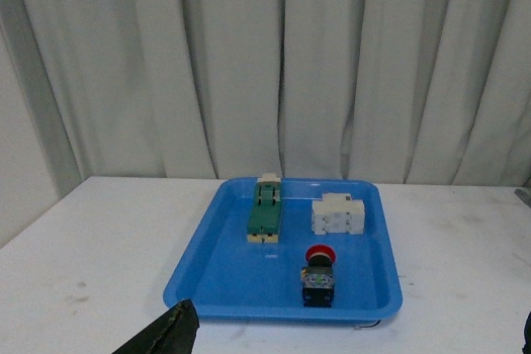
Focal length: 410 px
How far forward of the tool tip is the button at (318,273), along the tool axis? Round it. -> roughly 12 inches
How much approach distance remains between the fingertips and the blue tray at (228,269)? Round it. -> roughly 14 inches
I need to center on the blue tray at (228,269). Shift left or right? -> left
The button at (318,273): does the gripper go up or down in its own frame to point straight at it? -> down
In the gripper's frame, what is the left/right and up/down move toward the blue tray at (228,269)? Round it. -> left by 5 inches / down by 10 inches
